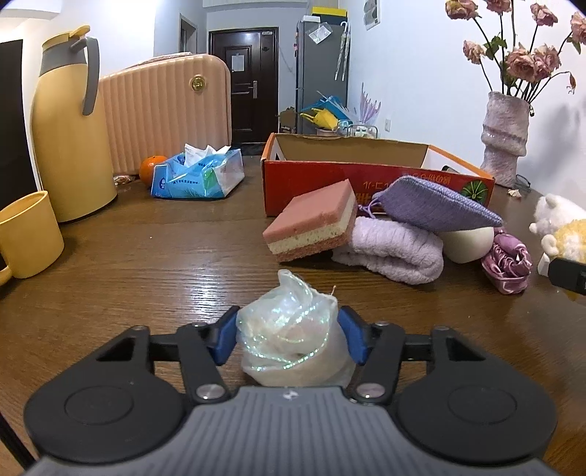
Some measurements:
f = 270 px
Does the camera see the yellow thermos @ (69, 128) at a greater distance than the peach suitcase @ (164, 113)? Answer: No
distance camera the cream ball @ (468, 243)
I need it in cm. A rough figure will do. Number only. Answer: 23
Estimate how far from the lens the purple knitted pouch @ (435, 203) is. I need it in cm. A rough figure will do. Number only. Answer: 18
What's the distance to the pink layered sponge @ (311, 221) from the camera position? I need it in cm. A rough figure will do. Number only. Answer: 22
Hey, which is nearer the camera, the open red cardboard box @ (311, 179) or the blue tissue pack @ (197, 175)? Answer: open red cardboard box
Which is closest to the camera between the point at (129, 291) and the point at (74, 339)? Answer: point at (74, 339)
